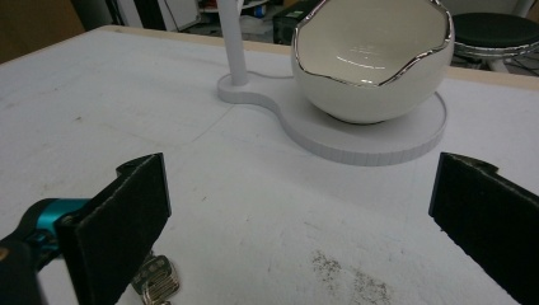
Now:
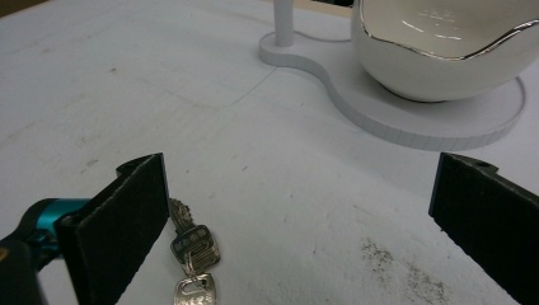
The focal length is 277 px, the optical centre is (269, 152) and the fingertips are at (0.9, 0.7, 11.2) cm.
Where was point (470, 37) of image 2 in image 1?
[392, 66]
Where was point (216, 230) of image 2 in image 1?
[176, 259]
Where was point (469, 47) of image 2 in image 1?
[386, 75]
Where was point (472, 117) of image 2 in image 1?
[404, 133]
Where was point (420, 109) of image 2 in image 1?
[360, 131]
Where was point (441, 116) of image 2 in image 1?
[378, 135]
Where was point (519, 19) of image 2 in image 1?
[421, 49]
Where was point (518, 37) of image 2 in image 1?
[419, 64]
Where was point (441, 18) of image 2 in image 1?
[368, 52]
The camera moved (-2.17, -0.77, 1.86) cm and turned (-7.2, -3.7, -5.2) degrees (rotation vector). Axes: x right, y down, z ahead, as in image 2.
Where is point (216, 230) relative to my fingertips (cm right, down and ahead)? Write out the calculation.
Match in image 1: (176, 259)
Lens distortion: small
Without the rotation = (176, 259) rotated by (7.2, 3.7, 5.2) degrees = (191, 212)
Shift in x = 191 - 216 = -25 px
Pixels from centre = 191 - 269 = -78 px
Depth = (focal length × move right - pixels from centre × move ahead) / shift = (277 × (-2.17) - (-78) × 1.86) / (-25) = (-601.09 - (-145.08)) / (-25) = -456.01 / (-25) = 18.2 cm
Right of the camera = (x - centre x) × depth / focal length = (216 - 269) × 18.2 / 277 = -3.5 cm
Down from the camera = (y - centre y) × depth / focal length = (230 - 152) × 18.2 / 277 = 5.1 cm
From the fingertips = (right, down, depth) - fingertips = (-3.5, 5.1, 18.2) - (0.9, 0.7, 11.2) = (-4.4, 4.4, 7.0) cm
Is that point where the fingertips would close? no
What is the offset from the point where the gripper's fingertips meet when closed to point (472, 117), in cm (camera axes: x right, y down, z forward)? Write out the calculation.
Match in image 1: (404, 133)
Lens distortion: small
Without the rotation = (404, 133) rotated by (7.2, 3.7, 5.2) degrees = (432, 110)
Shift in x = 432 - 472 = -40 px
Pixels from centre = 432 - 269 = 163 px
Depth = (focal length × move right - pixels from centre × move ahead) / shift = (277 × (-2.17) - 163 × 1.86) / (-40) = (-601.09 - 303.18) / (-40) = -904.27 / (-40) = 22.6 cm
Right of the camera = (x - centre x) × depth / focal length = (472 - 269) × 22.6 / 277 = 16.6 cm
Down from the camera = (y - centre y) × depth / focal length = (117 - 152) × 22.6 / 277 = -2.9 cm
From the fingertips = (right, down, depth) - fingertips = (16.6, -2.9, 22.6) - (0.9, 0.7, 11.2) = (15.7, -3.6, 11.4) cm
Is that point where the fingertips would close? no
